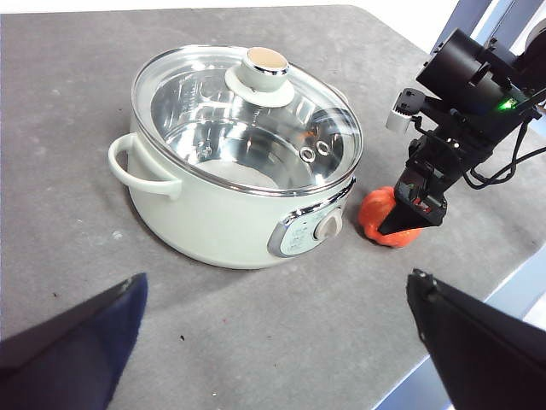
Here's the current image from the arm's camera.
the lid forward separation from the jaw tips along the tool axis (centimetres):
38.5
the orange pumpkin forward offset from the fingertips along the tool axis (centimetres):
34.4
lateral gap from the jaws to the orange pumpkin (centimetres; count right as positive):
12.5
the lid lateral displacement from the jaws (centimetres; positive means right):
-4.9
